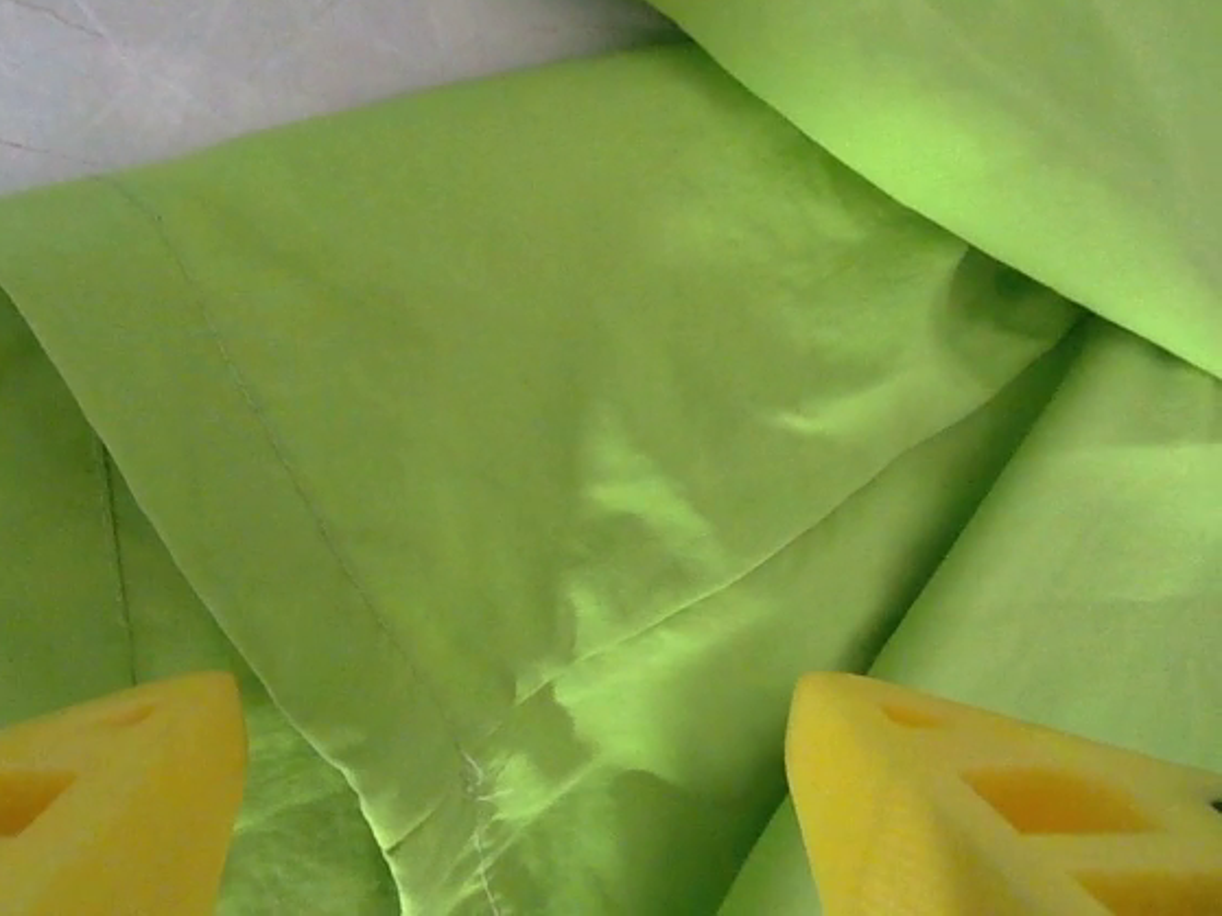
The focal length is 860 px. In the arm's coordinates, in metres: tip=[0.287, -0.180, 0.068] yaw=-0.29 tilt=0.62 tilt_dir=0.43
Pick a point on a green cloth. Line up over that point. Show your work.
Green cloth: at (534, 414)
Going straight down, the gripper lands at: (390, 617)
Error right in the picture ≈ 0.025 m
Error up in the picture ≈ 0.029 m
Picture right, in the arm's axes = (cos(yaw), sin(yaw)) = (cos(-0.29), sin(-0.29)) = (0.958, -0.286)
Picture up, in the arm's axes = (-sin(yaw), cos(yaw)) = (0.286, 0.958)
Move = error right × picture right + error up × picture up = 0.025 × (0.958, -0.286) + 0.029 × (0.286, 0.958) = (0.032, 0.021) m
New position = tip + move = (0.287, -0.180) + (0.032, 0.021) = (0.319, -0.159) m
Distance to move = √(0.032² + 0.021²) = 0.038 m
Lined up to begin with (within 0.02 m)? 0.038 ≥ 0.02, so no
